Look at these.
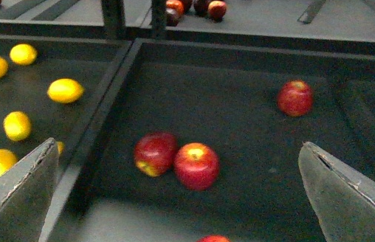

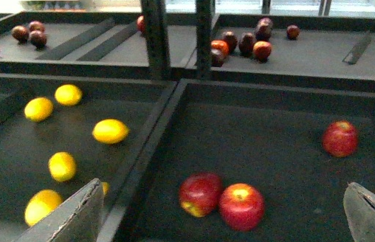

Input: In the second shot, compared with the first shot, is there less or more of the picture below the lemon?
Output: Less
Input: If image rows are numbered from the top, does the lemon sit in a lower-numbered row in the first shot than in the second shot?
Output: Yes
